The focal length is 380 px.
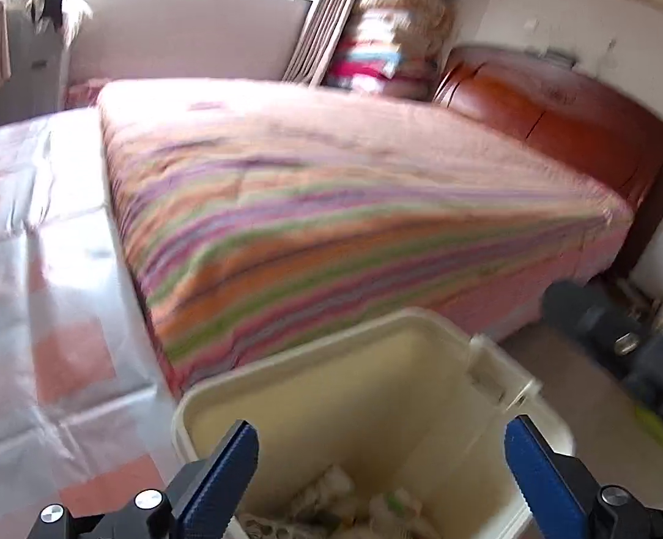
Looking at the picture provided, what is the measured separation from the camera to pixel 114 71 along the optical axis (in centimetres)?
195.9

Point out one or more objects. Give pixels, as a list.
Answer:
- bin (504,524)

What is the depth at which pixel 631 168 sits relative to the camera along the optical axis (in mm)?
1427

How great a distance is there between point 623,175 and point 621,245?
374 mm

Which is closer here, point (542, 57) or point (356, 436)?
point (356, 436)

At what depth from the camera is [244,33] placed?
2357mm

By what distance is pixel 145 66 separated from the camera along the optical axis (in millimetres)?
2079

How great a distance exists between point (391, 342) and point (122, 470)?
0.20 meters

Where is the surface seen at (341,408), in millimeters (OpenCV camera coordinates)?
(6, 104, 268)

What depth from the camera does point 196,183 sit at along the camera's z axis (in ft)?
1.39

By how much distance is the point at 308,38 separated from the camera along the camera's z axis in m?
2.51

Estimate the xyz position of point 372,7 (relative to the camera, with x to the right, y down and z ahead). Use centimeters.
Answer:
(21.6, -194.9, 226.5)

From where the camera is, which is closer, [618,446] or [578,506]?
[578,506]

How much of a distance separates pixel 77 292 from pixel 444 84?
2587mm

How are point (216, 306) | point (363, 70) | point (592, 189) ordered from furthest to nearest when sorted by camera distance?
point (363, 70) > point (592, 189) > point (216, 306)

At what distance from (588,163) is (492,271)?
1559 mm

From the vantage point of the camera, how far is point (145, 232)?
14.49 inches

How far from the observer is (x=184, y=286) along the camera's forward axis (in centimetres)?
29.9
